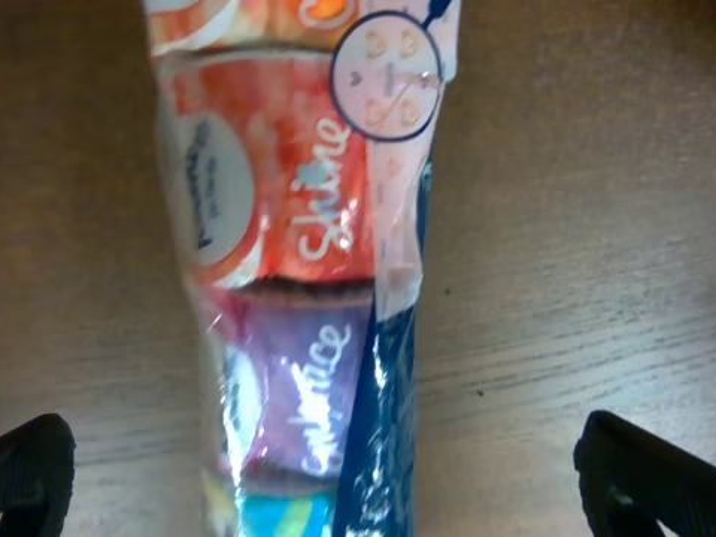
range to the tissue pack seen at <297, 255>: 11 cm
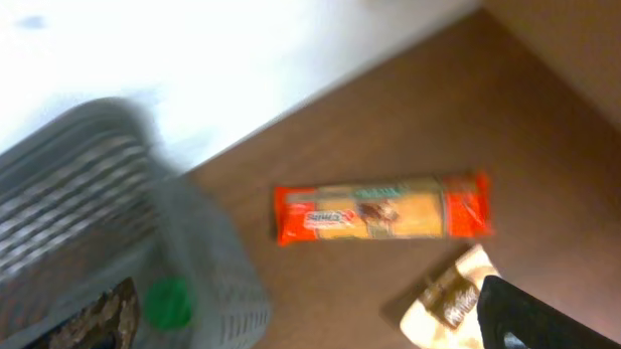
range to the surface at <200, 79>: 45 cm
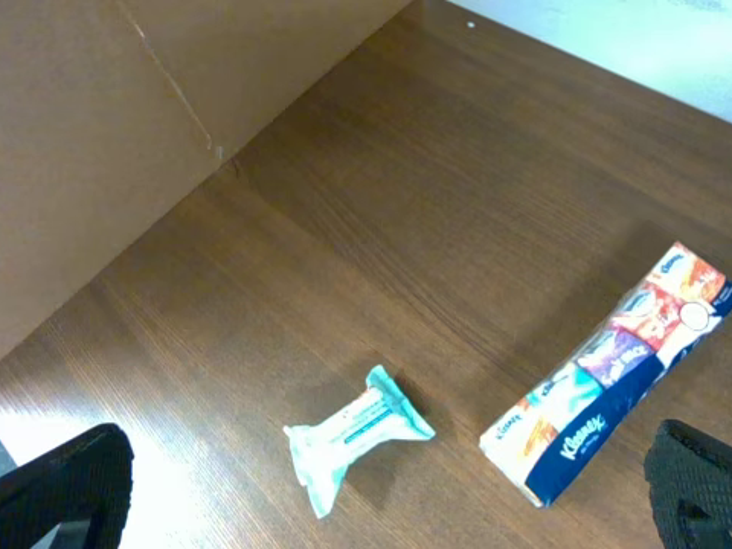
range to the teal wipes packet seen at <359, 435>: 43 cm
